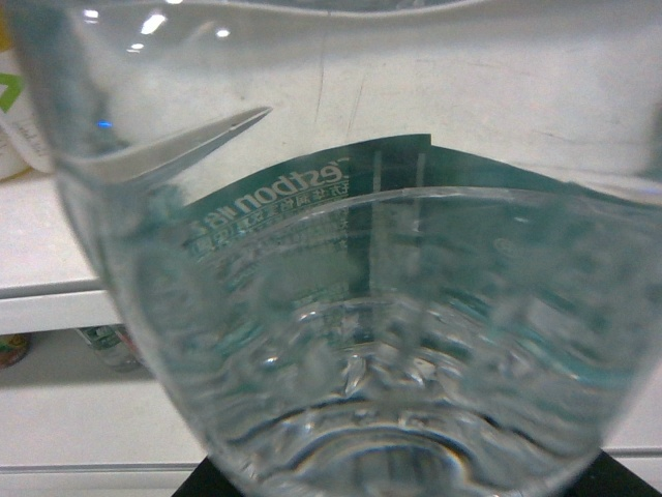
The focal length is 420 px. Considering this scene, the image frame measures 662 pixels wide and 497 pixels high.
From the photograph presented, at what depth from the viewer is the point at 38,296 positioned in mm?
267

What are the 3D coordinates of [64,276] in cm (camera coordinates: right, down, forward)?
(-17.8, 1.3, 26.7)

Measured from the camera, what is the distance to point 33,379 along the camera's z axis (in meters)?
0.584

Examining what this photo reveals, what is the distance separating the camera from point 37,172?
0.401m

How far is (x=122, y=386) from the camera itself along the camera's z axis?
54.8 centimetres

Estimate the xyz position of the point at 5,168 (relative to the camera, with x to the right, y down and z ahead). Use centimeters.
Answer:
(-31.1, -8.3, 38.3)

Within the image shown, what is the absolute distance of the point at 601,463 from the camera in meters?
0.074

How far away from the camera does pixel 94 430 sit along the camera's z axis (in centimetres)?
51.0

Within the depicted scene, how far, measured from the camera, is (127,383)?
550 mm

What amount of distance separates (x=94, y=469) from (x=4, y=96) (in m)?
0.415

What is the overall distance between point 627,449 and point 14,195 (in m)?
0.639

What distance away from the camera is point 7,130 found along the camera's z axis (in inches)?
13.47

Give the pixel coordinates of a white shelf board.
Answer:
(48, 259)

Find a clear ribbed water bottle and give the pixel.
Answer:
[352,342]
